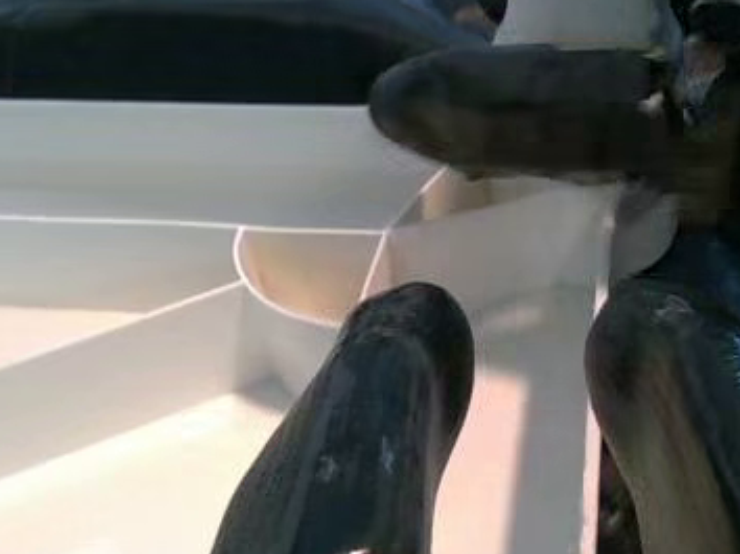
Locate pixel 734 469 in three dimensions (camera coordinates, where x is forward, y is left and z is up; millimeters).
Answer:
(62, -27, -15)

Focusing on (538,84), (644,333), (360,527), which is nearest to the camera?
(360,527)

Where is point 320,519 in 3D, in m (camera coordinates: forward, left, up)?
(0.062, 0.003, -0.017)

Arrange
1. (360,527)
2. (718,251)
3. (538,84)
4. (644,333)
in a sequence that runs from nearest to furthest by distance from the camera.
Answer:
(360,527), (644,333), (538,84), (718,251)

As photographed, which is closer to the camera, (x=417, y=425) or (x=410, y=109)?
(x=417, y=425)

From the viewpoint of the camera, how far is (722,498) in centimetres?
6.2

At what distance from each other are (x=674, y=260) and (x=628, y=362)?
0.15m

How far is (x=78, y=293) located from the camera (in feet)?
0.79

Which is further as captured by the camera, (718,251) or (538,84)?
(718,251)

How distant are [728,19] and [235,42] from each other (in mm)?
245

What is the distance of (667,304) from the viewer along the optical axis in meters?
0.08

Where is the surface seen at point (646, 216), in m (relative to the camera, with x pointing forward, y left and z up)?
(0.195, -0.065, 0.014)

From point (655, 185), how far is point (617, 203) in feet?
0.04

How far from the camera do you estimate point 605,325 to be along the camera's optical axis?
93 millimetres

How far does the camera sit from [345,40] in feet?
1.11

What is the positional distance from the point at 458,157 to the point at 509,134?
0.042 feet

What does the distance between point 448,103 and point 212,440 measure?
0.09m

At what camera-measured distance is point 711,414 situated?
67 mm

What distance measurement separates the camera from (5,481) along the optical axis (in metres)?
0.20

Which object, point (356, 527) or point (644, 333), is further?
point (644, 333)

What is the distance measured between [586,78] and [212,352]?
0.10 m

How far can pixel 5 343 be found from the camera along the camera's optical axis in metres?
0.24

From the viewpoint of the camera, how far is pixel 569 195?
0.622ft
